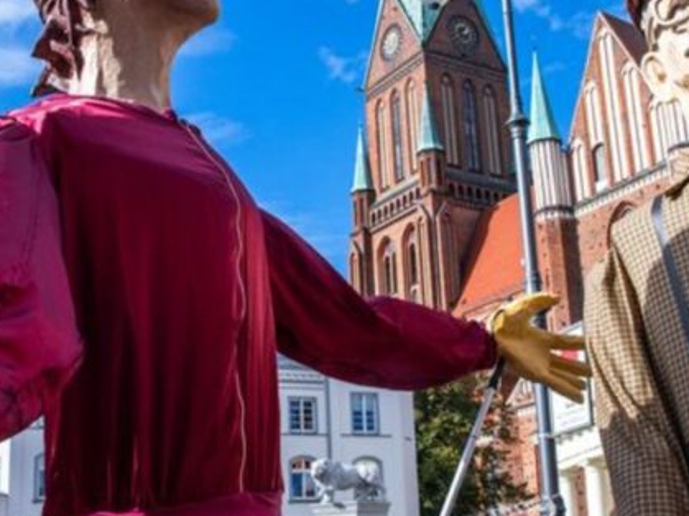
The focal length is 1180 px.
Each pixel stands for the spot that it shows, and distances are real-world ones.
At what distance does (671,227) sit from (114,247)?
1358mm

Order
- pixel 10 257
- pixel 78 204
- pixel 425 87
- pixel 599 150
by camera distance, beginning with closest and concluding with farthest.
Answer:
pixel 10 257
pixel 78 204
pixel 599 150
pixel 425 87

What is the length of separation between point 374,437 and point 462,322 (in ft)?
115

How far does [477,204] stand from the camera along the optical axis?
59.3 metres

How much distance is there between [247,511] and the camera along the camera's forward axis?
2048 millimetres

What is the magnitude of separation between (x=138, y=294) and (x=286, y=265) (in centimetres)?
73

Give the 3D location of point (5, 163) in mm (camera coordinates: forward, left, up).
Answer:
(1881, 541, 151)

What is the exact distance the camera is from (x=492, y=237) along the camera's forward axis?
57039 mm

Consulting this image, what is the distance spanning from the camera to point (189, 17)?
246 cm

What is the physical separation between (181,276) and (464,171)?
58.2 meters

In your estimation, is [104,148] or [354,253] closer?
[104,148]

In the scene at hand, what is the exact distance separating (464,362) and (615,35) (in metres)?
43.1

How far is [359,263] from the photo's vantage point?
6106 cm

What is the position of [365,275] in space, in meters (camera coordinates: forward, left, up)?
(60.33, -1.09, -0.89)

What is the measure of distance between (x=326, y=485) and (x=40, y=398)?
15281 mm

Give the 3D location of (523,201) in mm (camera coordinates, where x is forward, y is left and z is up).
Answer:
(9749, -1473, 465)

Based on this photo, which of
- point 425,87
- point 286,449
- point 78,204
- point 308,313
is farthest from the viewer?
point 425,87

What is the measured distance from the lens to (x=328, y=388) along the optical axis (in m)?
37.5

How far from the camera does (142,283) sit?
2.06 metres

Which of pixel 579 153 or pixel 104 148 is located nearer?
pixel 104 148

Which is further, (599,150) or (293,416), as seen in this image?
(599,150)

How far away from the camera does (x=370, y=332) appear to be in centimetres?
287

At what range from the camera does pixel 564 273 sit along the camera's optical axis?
4503 cm
